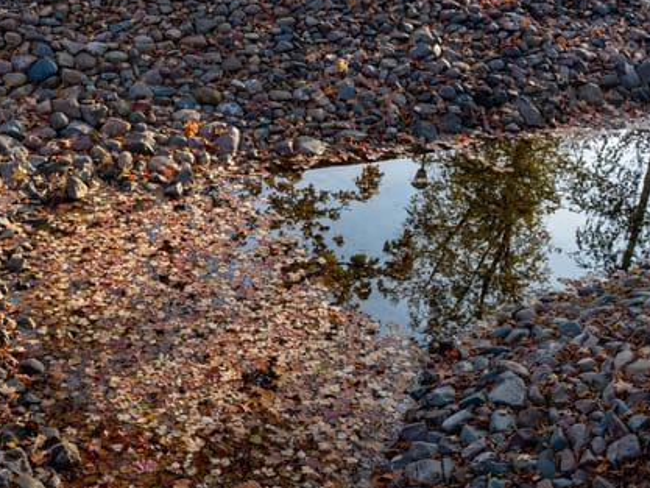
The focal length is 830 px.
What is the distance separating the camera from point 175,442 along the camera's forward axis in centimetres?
632

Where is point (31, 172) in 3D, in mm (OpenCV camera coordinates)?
(-3524, -866, 9773)

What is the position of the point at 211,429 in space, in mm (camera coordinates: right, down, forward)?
(-891, 1454, 6484)

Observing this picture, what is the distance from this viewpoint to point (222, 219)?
961 cm

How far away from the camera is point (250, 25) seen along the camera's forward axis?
12.7m

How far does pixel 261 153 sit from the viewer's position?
11101 millimetres

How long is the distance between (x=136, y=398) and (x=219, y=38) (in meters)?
7.13

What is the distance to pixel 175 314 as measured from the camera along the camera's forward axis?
7.86 meters

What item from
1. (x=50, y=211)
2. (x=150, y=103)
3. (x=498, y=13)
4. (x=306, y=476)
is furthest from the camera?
(x=498, y=13)

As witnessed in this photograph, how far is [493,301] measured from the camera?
8725 mm

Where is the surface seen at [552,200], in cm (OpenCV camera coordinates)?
(286, -55, 1092)

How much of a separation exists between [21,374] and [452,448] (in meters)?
3.55

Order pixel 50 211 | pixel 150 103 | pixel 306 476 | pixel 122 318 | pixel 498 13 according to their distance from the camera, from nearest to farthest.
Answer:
pixel 306 476 < pixel 122 318 < pixel 50 211 < pixel 150 103 < pixel 498 13

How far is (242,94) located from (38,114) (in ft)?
9.34

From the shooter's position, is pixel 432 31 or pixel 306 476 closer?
pixel 306 476

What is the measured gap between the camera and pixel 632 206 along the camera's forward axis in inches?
436

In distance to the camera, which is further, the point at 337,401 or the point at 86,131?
the point at 86,131

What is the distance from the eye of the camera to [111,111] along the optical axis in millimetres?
10990

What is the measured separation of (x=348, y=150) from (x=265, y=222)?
7.38ft

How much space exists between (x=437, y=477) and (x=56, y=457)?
8.94ft

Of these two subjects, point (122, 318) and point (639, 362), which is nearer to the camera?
point (639, 362)

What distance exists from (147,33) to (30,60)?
72.2 inches

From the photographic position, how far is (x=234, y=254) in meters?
8.97
